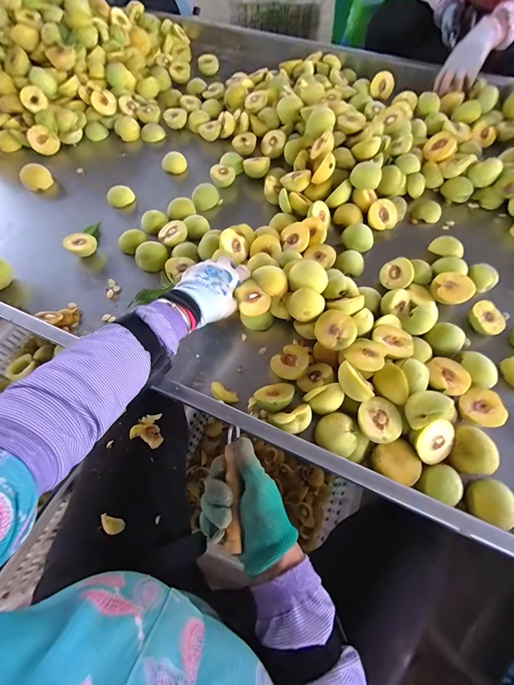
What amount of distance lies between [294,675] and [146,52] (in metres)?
1.267

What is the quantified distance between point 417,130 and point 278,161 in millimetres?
326

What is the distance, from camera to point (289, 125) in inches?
27.54

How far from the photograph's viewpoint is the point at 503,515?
374 millimetres

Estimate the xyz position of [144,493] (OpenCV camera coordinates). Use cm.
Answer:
(-15.5, 20.8, 41.8)

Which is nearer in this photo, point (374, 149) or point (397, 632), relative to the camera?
point (397, 632)

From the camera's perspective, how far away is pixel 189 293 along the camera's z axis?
0.390 m

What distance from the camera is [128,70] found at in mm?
786

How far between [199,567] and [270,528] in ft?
0.733

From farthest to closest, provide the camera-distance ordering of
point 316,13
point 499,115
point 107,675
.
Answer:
1. point 316,13
2. point 499,115
3. point 107,675

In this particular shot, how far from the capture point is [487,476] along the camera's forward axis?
40.6 cm

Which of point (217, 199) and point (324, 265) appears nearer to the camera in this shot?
point (324, 265)

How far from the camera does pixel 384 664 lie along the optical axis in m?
0.328

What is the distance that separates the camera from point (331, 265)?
549mm

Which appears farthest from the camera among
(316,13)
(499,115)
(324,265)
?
(316,13)

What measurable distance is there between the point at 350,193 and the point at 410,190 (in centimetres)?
13.5

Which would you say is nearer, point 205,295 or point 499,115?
point 205,295

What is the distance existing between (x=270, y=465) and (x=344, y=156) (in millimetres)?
683

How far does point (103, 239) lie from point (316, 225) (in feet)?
1.350

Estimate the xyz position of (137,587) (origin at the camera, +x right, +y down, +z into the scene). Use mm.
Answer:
(-105, 216, 266)

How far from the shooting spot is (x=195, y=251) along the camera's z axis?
559 mm

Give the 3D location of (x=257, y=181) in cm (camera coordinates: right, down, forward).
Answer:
(0.1, -37.3, 70.2)

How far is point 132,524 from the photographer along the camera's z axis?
1.304 feet
